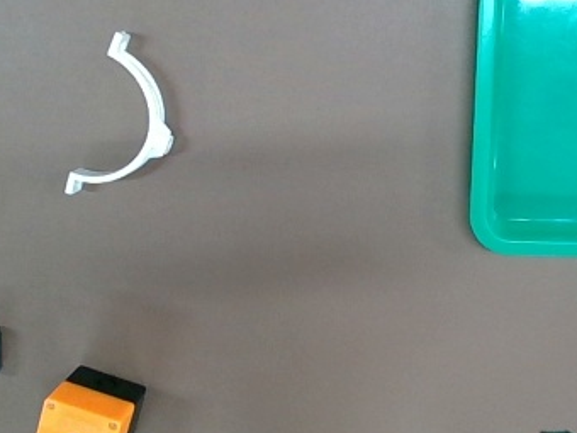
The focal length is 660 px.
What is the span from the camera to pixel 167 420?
0.69 metres

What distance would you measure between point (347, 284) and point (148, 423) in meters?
0.26

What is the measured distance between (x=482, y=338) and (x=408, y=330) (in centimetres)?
7.1

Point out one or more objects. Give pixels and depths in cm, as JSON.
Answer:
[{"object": "green plastic tray", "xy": [521, 206], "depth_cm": 56.6}]

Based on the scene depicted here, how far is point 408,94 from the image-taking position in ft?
1.84

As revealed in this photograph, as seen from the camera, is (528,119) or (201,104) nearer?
(528,119)

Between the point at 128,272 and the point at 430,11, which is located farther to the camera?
the point at 128,272

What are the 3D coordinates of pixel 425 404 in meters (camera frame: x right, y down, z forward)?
(0.134, 0.185, 0.634)

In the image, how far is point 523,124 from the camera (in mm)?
547

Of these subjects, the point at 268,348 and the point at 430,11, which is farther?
the point at 268,348

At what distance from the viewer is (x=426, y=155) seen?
570 millimetres

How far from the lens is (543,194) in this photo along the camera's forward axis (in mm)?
559

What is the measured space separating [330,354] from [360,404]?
6.2 centimetres

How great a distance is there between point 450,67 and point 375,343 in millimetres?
268

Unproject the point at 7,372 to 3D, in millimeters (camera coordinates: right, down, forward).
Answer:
(-277, 156, 706)

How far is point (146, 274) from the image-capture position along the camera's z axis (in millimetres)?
650

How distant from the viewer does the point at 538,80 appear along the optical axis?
1.758ft

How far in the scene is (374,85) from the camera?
56.3cm
